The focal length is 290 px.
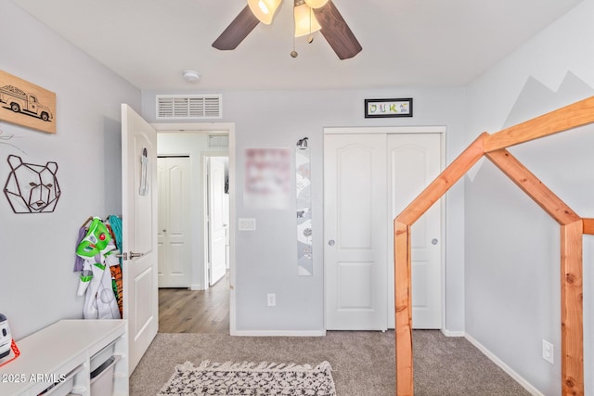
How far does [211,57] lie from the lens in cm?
223

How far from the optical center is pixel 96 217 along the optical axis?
6.89 ft

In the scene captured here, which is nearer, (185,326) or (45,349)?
(45,349)

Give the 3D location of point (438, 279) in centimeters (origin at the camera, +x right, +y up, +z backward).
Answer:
(146, -84, -296)

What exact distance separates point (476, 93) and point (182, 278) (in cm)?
445

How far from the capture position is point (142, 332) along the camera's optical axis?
249cm

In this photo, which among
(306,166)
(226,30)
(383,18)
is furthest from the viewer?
(306,166)

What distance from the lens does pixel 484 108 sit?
2549 millimetres

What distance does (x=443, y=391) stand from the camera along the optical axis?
6.68 ft

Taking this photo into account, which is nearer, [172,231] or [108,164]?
[108,164]

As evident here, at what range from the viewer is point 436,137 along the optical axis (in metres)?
2.94

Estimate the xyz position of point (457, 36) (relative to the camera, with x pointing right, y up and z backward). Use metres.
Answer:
(1.09, 1.10, -1.95)

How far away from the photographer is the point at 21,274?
1.59m

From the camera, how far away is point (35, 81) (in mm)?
1718

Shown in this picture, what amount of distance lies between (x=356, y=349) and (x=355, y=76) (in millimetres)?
2462

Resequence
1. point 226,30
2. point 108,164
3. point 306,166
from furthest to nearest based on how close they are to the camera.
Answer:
point 306,166
point 108,164
point 226,30

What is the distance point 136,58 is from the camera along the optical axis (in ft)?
7.37

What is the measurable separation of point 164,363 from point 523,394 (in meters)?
2.72

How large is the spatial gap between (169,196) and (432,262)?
147 inches

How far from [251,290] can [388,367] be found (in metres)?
1.40

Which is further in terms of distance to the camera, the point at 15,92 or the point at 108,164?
the point at 108,164

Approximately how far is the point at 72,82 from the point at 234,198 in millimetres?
1520

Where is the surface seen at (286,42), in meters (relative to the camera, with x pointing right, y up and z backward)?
(-0.07, 1.09, -2.01)
